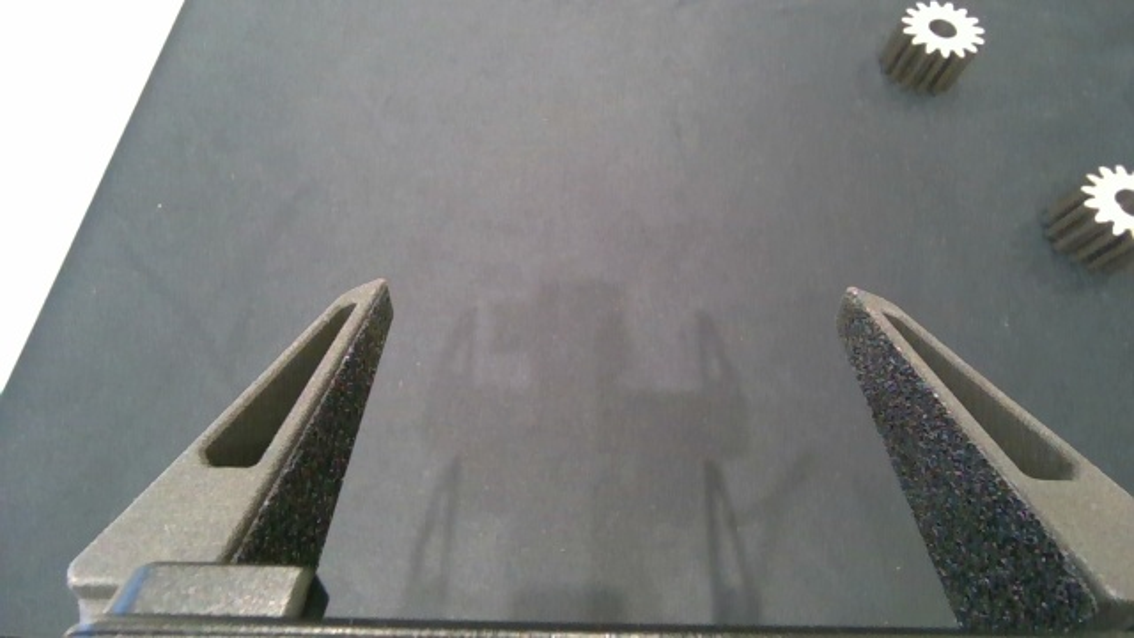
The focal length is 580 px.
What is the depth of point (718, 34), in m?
0.339
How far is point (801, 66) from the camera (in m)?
0.329
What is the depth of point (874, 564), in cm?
22.3
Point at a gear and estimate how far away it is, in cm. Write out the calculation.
Pixel: (1092, 213)
Opposite edges: (1089, 176), (1089, 268)
Size in pixels = 268 − 176 = 92 px
Actual size ≈ 4.4 cm
Depth = focal length × actual size ÷ size in pixels = 580 × 4.4 ÷ 92 = 27.7 cm
